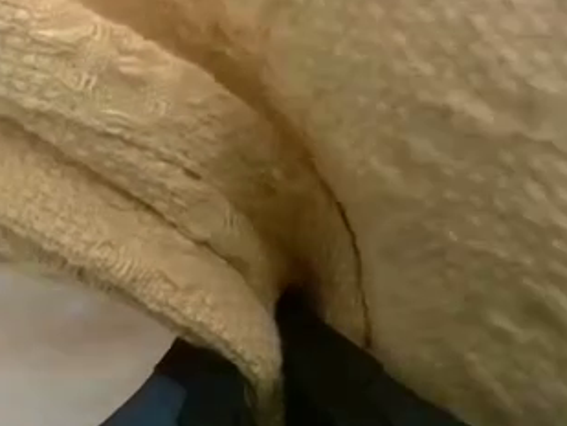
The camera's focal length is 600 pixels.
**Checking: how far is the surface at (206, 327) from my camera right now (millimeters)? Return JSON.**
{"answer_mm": 83}

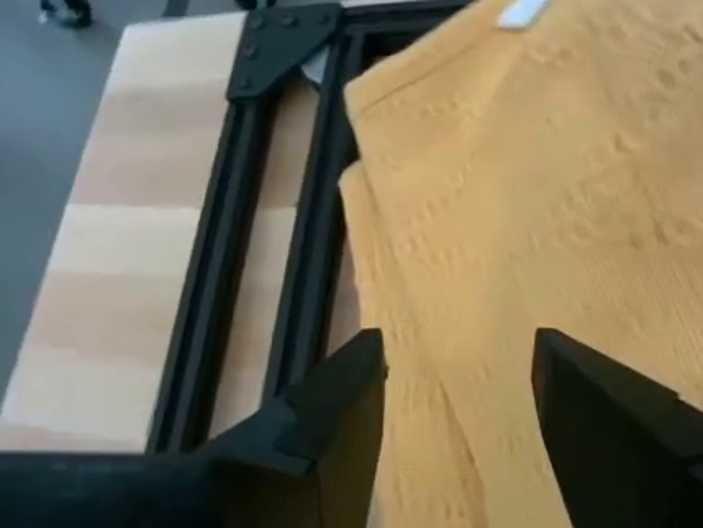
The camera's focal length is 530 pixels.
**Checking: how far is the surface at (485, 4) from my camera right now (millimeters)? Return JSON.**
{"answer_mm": 202}

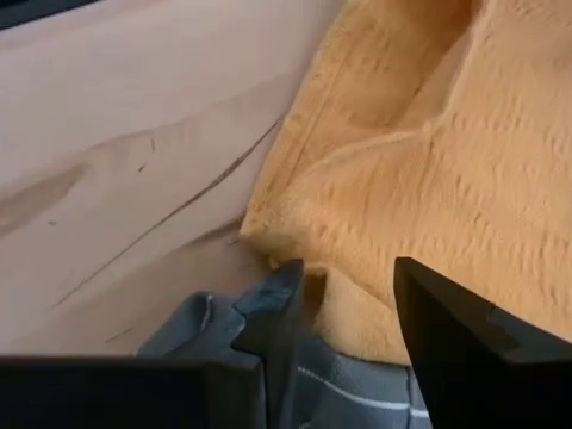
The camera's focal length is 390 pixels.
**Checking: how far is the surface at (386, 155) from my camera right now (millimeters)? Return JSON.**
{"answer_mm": 167}

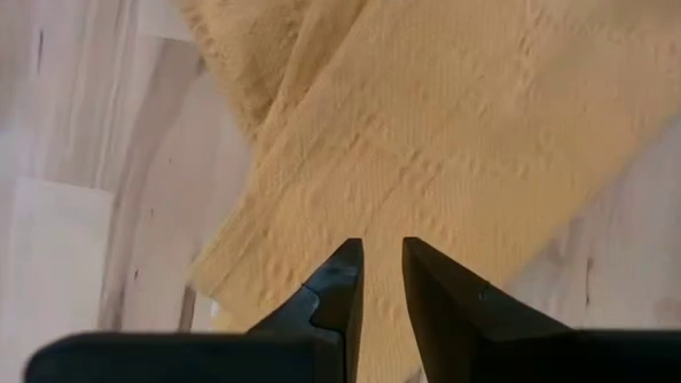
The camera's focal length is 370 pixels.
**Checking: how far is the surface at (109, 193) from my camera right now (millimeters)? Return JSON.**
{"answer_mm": 170}

